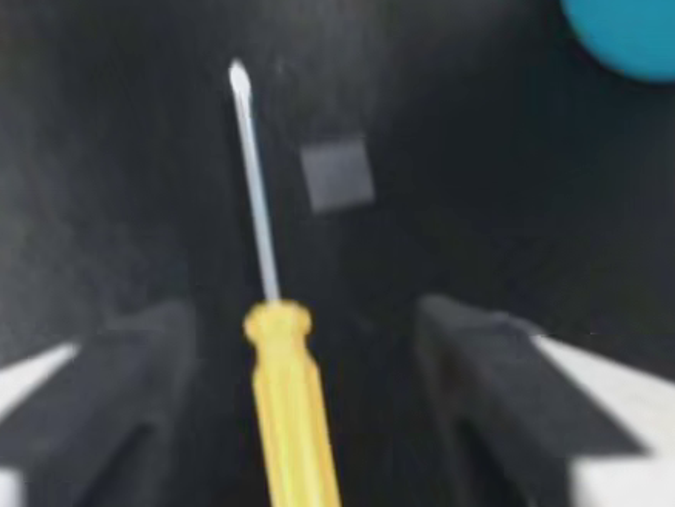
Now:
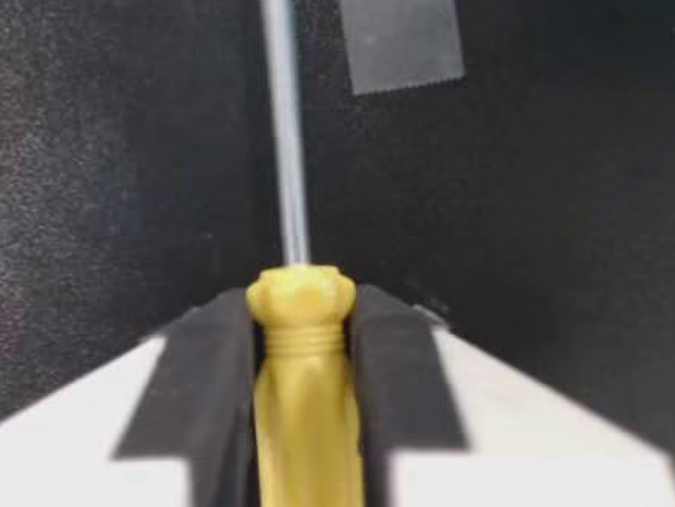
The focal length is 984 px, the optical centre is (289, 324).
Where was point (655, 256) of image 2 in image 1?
[496, 298]
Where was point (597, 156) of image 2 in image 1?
[456, 241]
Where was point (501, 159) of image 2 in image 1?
[400, 244]
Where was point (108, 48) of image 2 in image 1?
[171, 189]
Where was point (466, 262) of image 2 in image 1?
[382, 304]
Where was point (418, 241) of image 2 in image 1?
[353, 292]
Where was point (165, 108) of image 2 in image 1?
[204, 221]
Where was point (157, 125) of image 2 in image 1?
[199, 230]
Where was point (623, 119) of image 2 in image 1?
[470, 220]
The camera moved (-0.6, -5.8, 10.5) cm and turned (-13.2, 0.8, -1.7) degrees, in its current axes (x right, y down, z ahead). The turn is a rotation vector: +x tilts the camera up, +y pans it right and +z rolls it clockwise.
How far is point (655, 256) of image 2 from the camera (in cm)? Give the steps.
In image 1: (496, 298)
Lens distortion: small
Without the rotation = (496, 298) rotated by (13.2, -0.8, 1.7) degrees = (492, 72)
Shift in y = 72 - 256 = -184 px
Pixels from centre = 72 - 324 = -252 px
Depth = (focal length × move down - pixels from centre × move ahead) / shift = (984 × (-5.8) - (-252) × 10.5) / (-184) = (-5707.2 - (-2646)) / (-184) = -3061.2 / (-184) = 16.6 cm
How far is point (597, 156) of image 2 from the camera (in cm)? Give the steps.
In image 1: (456, 241)
Lens distortion: small
Without the rotation = (456, 241) rotated by (13.2, -0.8, 1.7) degrees = (455, 10)
Shift in y = 10 - 156 = -146 px
Pixels from centre = 10 - 324 = -314 px
Depth = (focal length × move down - pixels from centre × move ahead) / shift = (984 × (-5.8) - (-314) × 10.5) / (-146) = (-5707.2 - (-3297)) / (-146) = -2410.2 / (-146) = 16.5 cm
